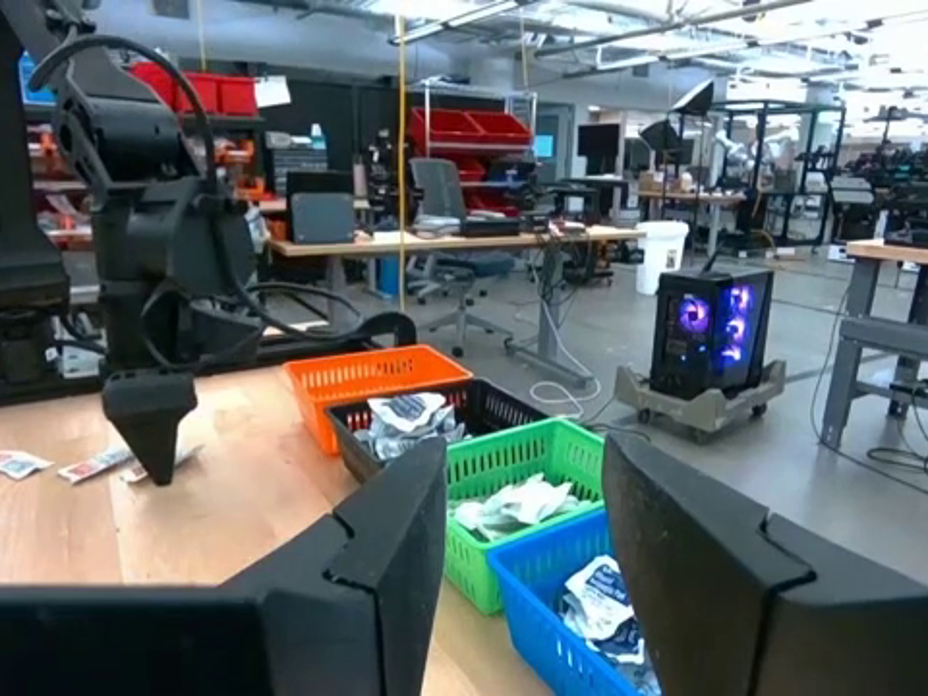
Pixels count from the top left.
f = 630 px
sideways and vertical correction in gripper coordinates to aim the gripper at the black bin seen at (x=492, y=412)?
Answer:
0.6 inches right / 7.5 inches down
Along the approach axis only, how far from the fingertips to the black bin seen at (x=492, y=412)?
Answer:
Around 16.0 inches
